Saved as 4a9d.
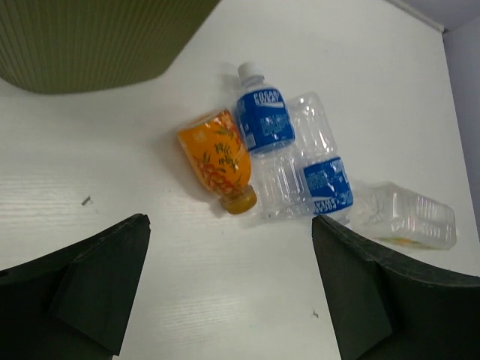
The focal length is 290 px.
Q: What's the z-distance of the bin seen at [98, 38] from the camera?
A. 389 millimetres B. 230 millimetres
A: B
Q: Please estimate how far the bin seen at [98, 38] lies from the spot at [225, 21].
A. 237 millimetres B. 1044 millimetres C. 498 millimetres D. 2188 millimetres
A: A
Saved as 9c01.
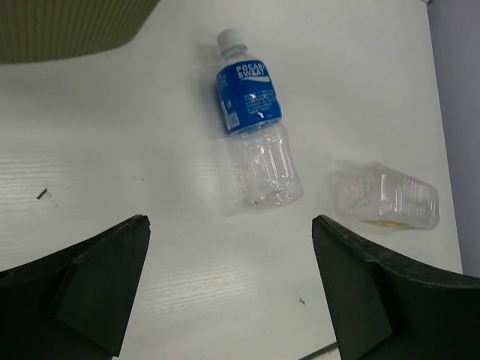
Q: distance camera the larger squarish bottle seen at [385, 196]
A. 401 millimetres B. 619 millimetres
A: A
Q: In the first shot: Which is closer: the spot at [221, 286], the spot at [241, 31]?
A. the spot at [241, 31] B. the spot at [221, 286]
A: B
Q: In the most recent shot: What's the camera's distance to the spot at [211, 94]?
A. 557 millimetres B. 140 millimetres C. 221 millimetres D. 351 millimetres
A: D
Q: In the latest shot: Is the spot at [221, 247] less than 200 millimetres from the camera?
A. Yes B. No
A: B
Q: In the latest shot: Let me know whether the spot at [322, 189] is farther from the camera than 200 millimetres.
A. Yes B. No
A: A
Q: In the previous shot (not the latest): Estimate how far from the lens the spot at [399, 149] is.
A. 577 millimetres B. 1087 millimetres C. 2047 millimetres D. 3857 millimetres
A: A
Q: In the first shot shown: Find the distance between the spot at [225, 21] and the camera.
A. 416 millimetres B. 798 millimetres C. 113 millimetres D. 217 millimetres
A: A
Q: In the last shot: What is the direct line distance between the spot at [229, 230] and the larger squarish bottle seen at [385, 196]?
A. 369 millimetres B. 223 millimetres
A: B
